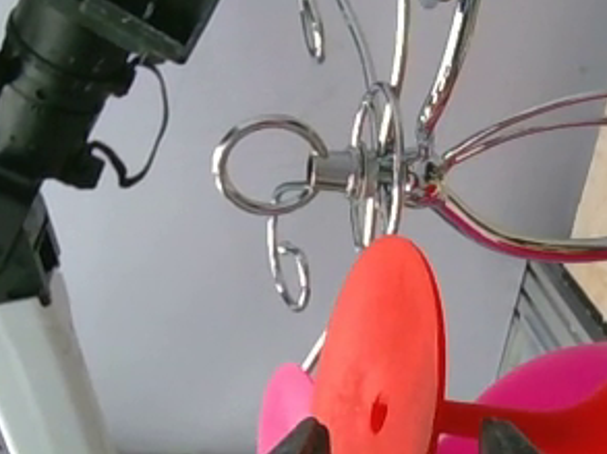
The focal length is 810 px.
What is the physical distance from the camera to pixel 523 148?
815 mm

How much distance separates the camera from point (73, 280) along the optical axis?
839 millimetres

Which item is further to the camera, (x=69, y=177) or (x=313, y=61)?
(x=313, y=61)

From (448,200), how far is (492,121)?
1.825ft

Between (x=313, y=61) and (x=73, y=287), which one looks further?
(x=73, y=287)

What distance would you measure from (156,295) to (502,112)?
39.3cm

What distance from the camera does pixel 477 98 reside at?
78.6cm

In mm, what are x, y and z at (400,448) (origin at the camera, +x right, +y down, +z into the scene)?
(18, 42, 149)

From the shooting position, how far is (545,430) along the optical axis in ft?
0.576

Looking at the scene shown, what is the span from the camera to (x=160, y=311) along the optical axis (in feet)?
2.834

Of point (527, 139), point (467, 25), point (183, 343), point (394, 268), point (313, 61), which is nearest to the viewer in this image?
point (467, 25)

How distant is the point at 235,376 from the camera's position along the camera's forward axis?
0.913 metres

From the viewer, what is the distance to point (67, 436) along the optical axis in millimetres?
524

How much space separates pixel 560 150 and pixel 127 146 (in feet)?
1.382

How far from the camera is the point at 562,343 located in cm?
80.3

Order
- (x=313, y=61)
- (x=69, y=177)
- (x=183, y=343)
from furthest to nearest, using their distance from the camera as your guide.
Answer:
1. (x=183, y=343)
2. (x=313, y=61)
3. (x=69, y=177)

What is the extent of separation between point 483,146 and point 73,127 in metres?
0.280

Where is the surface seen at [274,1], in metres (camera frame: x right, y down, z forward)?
(-0.022, -0.192, 0.732)

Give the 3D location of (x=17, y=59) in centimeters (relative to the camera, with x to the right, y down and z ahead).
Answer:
(-14.2, -8.3, 44.5)

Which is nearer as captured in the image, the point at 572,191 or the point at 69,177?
the point at 69,177

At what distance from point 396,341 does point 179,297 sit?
71.2 centimetres

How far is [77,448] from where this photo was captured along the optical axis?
52.8 centimetres

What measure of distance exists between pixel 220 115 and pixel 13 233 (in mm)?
323
